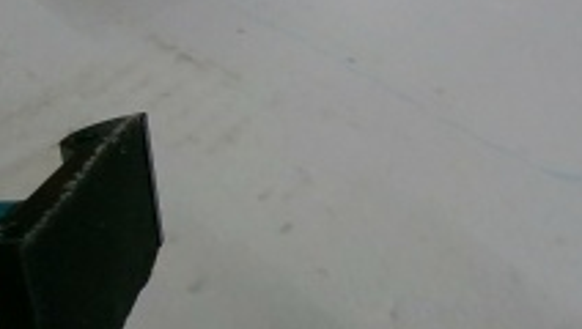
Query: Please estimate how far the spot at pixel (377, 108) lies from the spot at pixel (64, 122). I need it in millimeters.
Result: 112mm.
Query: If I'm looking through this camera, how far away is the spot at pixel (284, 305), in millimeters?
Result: 165mm.
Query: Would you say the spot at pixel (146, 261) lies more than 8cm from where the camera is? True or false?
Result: True.
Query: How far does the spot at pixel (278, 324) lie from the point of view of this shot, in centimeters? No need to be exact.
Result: 16cm.
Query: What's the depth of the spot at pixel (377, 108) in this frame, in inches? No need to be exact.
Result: 9in.
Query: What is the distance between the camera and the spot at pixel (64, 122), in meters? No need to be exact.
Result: 0.22m.
